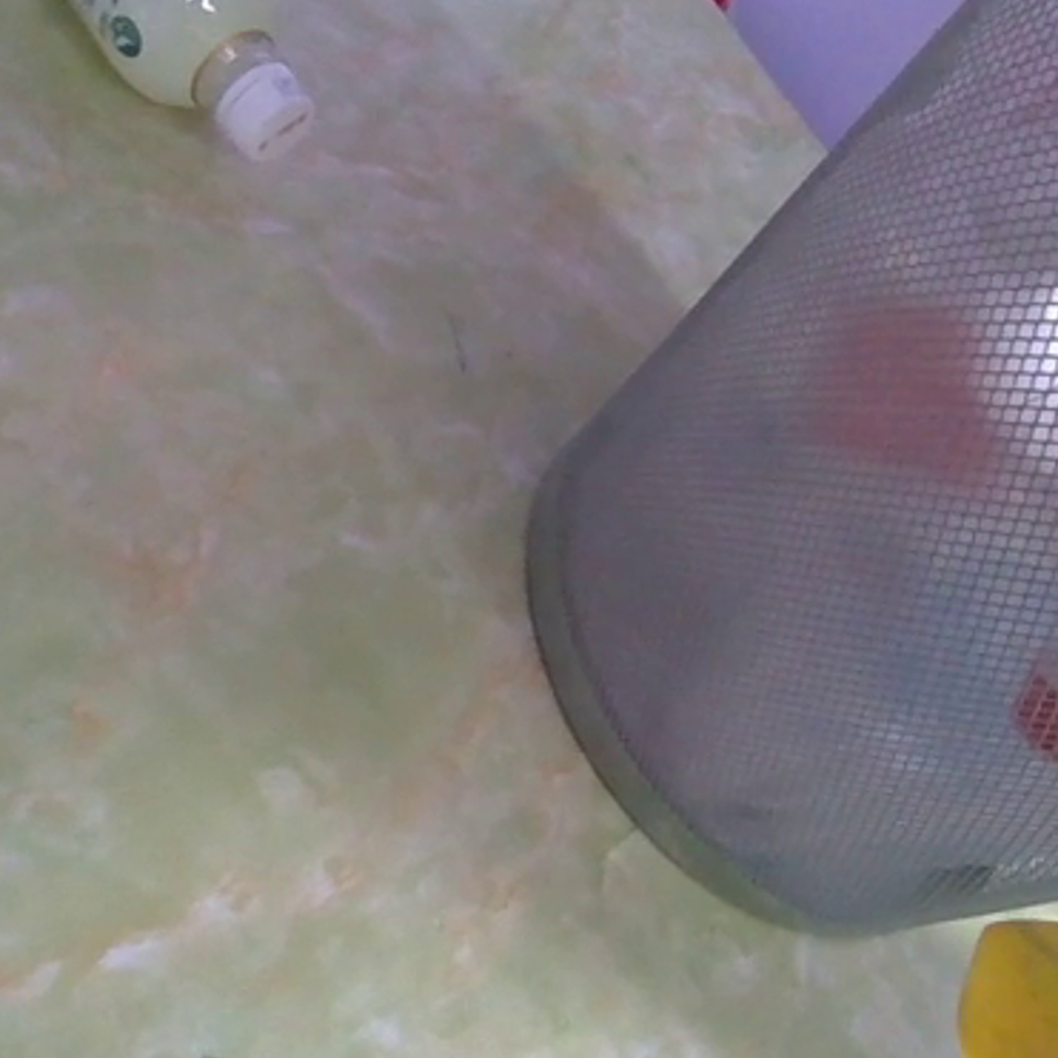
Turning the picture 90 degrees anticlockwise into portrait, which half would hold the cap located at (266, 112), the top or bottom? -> Bottom
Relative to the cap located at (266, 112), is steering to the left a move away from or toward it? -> Toward
